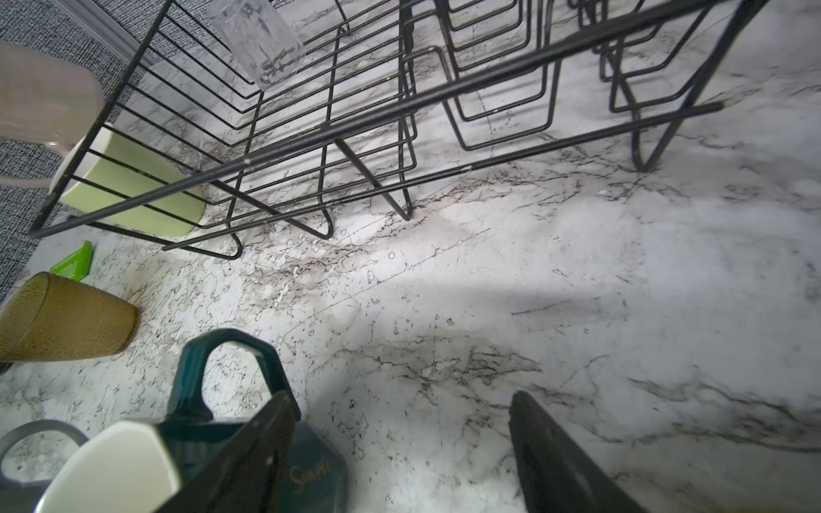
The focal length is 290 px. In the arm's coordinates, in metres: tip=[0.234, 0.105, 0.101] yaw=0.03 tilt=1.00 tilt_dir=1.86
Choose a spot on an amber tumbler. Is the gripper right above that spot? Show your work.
Amber tumbler: at (64, 319)
Going straight down, the gripper lands at: (452, 408)
Offset right in the picture ≈ -0.326 m
Offset up in the picture ≈ 0.067 m
Picture right, in the arm's axes = (cos(yaw), sin(yaw)) = (cos(0.03), sin(0.03)) = (1.000, 0.030)
Picture up, in the arm's axes = (-sin(yaw), cos(yaw)) = (-0.030, 1.000)
Move = offset right × picture right + offset up × picture up = -0.326 × (1.000, 0.030) + 0.067 × (-0.030, 1.000) = (-0.328, 0.057) m
New position = tip + move = (0.234, 0.105) + (-0.328, 0.057) = (-0.094, 0.162) m
Length of the move = √((-0.328)² + 0.057²) = 0.333 m
Lined up (within 0.02 m)? 0.333 ≥ 0.02, so no
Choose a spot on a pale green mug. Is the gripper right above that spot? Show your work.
Pale green mug: at (98, 169)
Going straight down, the gripper lands at: (452, 408)
Offset right in the picture ≈ -0.273 m
Offset up in the picture ≈ 0.174 m
Picture right, in the arm's axes = (cos(yaw), sin(yaw)) = (cos(0.03), sin(0.03)) = (1.000, 0.030)
Picture up, in the arm's axes = (-sin(yaw), cos(yaw)) = (-0.030, 1.000)
Move = offset right × picture right + offset up × picture up = -0.273 × (1.000, 0.030) + 0.174 × (-0.030, 1.000) = (-0.278, 0.166) m
New position = tip + move = (0.234, 0.105) + (-0.278, 0.166) = (-0.044, 0.271) m
Length of the move = √((-0.278)² + 0.166²) = 0.324 m
Lined up (within 0.02 m)? 0.324 ≥ 0.02, so no
